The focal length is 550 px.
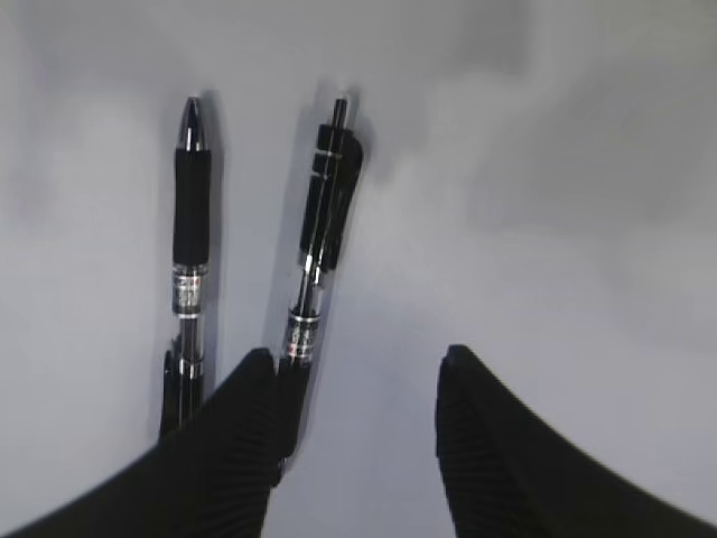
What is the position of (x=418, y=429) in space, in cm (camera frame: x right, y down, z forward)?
(2.3, 7.1, 21.7)

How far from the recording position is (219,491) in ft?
0.240

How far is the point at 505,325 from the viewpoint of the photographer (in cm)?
20.5

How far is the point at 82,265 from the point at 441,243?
127 mm

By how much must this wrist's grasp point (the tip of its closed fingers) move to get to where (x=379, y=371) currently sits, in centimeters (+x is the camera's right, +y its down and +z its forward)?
(0.8, 2.1, 8.8)

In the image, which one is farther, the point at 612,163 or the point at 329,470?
the point at 329,470

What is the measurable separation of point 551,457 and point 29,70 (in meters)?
0.186

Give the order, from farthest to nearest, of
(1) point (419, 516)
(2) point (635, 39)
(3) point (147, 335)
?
(1) point (419, 516) → (3) point (147, 335) → (2) point (635, 39)

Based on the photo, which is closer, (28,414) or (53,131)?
(53,131)

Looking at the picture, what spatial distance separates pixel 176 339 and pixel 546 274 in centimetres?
13.5

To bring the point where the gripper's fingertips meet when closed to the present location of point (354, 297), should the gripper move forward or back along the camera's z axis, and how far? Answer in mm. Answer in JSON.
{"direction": "forward", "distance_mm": 79}

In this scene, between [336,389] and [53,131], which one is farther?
[336,389]

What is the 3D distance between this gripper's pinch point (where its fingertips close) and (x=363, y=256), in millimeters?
78

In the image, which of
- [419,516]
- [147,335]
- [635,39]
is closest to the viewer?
[635,39]

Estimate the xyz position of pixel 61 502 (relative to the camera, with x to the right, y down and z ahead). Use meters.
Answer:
(-0.119, 0.102, 0.221)

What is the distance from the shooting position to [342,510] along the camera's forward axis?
0.743 feet

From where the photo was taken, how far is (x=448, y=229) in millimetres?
195

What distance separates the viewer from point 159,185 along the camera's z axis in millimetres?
187

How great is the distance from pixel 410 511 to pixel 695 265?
0.479 ft

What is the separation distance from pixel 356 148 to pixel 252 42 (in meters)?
0.047

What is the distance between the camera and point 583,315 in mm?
205

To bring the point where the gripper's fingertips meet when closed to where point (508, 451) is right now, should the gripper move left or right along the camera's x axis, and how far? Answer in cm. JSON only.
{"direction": "right", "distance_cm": 2.2}

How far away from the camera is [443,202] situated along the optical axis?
7.55 inches

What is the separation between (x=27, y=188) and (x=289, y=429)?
0.124 metres

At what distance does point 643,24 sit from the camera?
178mm

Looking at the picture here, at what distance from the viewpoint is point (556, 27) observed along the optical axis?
178mm

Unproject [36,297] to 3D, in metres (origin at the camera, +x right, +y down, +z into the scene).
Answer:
(-0.115, 0.017, 0.196)
